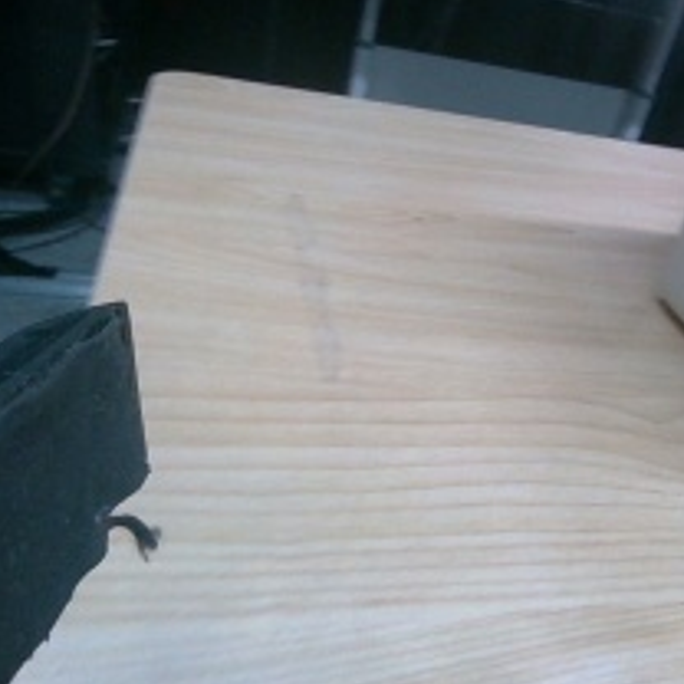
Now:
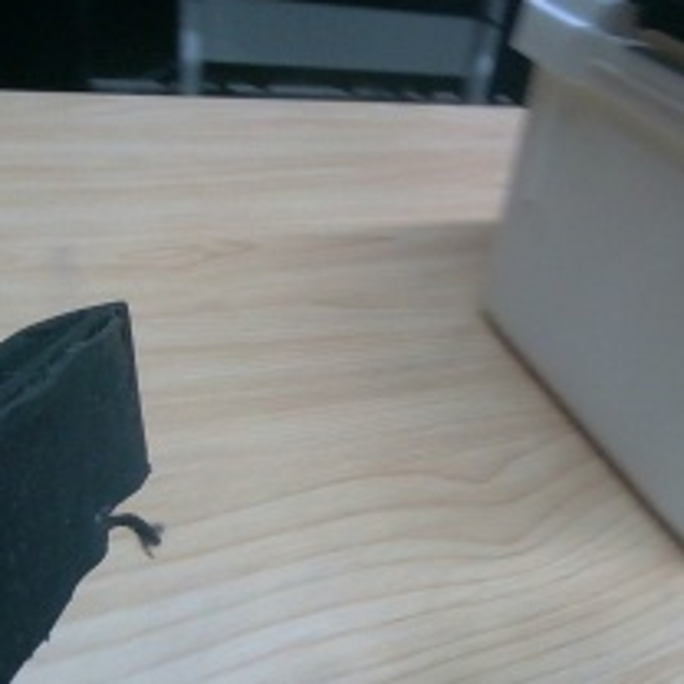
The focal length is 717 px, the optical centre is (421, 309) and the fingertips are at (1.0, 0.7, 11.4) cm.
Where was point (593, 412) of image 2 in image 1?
out of view
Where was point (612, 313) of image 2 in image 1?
out of view
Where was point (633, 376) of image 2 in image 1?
out of view
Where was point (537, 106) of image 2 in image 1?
out of view
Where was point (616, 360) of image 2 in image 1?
out of view
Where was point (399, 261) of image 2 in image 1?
[579, 249]
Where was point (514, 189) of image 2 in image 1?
out of view
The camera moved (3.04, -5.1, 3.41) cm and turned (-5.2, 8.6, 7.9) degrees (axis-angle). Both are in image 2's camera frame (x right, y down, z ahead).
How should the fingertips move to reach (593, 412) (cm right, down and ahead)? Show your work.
Same point in image 1: out of view, so can't triangulate
Depth ≈ 26.2 cm
Right of the camera = (x - centre x) * depth / focal length = (593 - 421) * 26.2 / 717 = 6.3 cm
Down from the camera = (y - centre y) * depth / focal length = (412 - 309) * 26.2 / 717 = 3.8 cm
From the fingertips = (right, down, depth) - fingertips = (6.3, 3.8, 26.2) - (1.0, 0.7, 11.4) = (5.3, 3.1, 14.8) cm
Between the fingers? no
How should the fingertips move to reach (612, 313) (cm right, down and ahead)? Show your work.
Same point in image 1: out of view, so can't triangulate
Depth ≈ 24.4 cm
Right of the camera = (x - centre x) * depth / focal length = (612 - 421) * 24.4 / 717 = 6.5 cm
Down from the camera = (y - centre y) * depth / focal length = (313 - 309) * 24.4 / 717 = 0.1 cm
From the fingertips = (right, down, depth) - fingertips = (6.5, 0.1, 24.4) - (1.0, 0.7, 11.4) = (5.5, -0.6, 13.0) cm
Between the fingers? no
